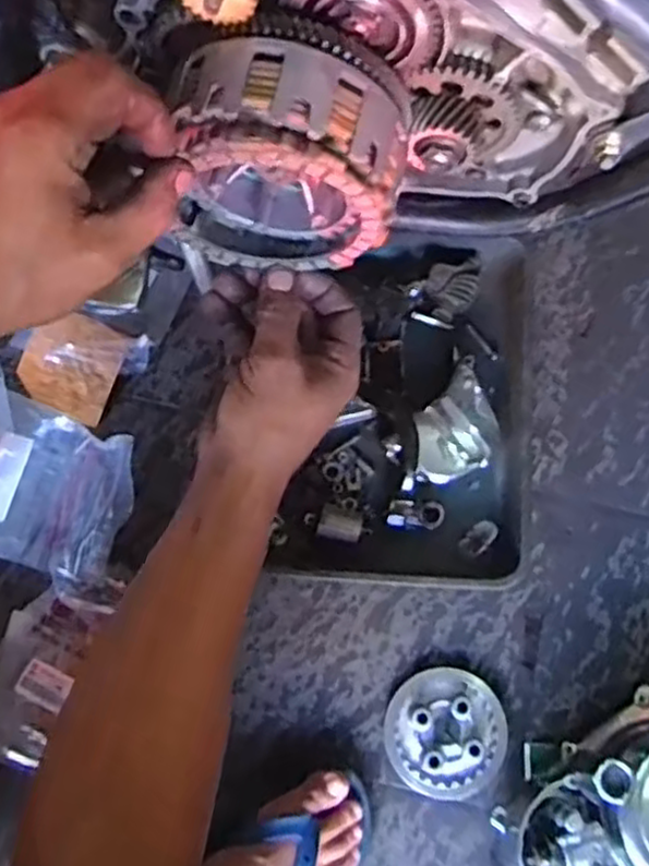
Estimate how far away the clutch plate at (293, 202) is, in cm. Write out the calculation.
Edge pixels: (187, 194), (398, 194)
Actual span ≈ 10.7 cm
Span in the image = 398 - 187 = 211 px
Focal length ≈ 770 px
Distance from the camera = focal length × actual span / span in the image = 770 × 10.7 / 211 = 39.0 cm
